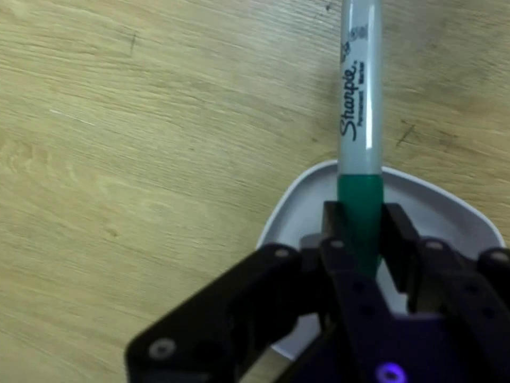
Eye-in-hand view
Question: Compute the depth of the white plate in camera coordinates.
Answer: 33.2 centimeters

